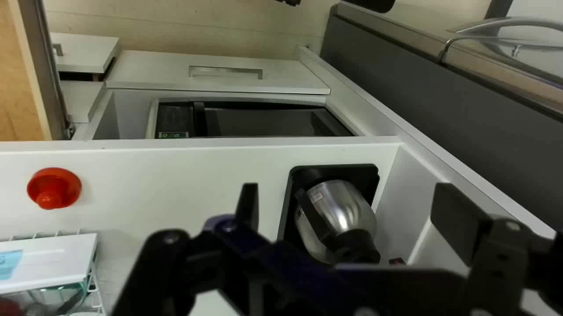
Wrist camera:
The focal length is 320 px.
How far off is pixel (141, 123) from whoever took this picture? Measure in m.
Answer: Roughly 0.974 m.
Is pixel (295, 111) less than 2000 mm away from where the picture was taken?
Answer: Yes.
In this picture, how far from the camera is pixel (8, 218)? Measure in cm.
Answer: Roughly 57.2 cm.
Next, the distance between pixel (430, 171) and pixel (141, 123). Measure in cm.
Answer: Roughly 80.8 cm.
